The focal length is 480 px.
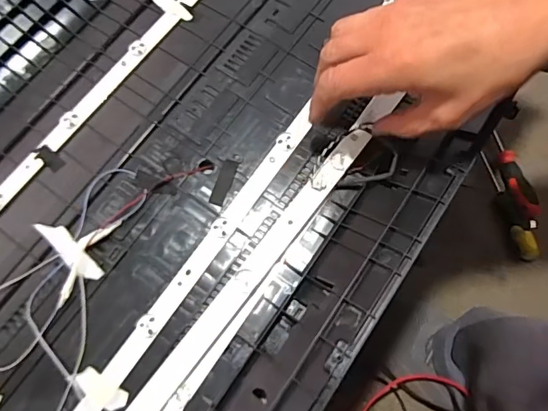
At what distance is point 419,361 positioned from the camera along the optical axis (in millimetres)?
569

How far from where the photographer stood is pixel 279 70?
1.326 feet

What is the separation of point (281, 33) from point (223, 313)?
24.2 cm

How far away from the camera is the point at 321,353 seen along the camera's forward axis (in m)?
0.318

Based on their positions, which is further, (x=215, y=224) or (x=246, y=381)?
(x=215, y=224)

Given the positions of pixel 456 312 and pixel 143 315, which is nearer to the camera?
pixel 143 315

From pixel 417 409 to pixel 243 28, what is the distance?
483mm

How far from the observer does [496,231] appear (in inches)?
26.65

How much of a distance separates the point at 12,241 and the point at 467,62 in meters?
0.347

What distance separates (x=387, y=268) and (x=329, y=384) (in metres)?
0.083

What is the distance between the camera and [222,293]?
1.161ft

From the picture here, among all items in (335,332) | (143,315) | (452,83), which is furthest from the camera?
(143,315)

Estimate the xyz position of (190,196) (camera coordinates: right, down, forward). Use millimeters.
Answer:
(-66, -8, 376)

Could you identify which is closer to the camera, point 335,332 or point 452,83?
point 452,83

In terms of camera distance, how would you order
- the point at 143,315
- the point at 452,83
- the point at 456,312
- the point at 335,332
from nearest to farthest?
the point at 452,83, the point at 335,332, the point at 143,315, the point at 456,312

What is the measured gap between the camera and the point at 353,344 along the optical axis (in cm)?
30.9

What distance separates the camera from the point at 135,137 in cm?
39.5

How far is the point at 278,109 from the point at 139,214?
0.140 m

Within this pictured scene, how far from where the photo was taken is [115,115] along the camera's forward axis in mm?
402

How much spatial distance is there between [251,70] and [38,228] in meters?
0.212

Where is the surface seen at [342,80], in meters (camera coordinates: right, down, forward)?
(0.043, -0.079, 0.293)

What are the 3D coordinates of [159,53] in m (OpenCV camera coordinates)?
(-0.101, -0.135, 0.415)

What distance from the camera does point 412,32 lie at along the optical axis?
0.888 feet
